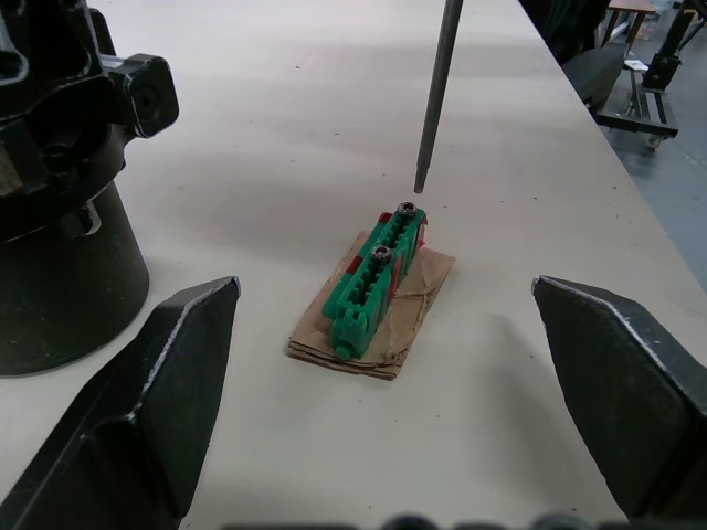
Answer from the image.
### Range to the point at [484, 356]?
Approximately 10.6 cm

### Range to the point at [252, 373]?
Approximately 10.0 cm

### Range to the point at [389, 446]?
Approximately 8.9 cm

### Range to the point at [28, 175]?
Approximately 6.5 cm

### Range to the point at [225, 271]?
Approximately 12.6 cm

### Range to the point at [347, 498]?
Approximately 8.1 cm

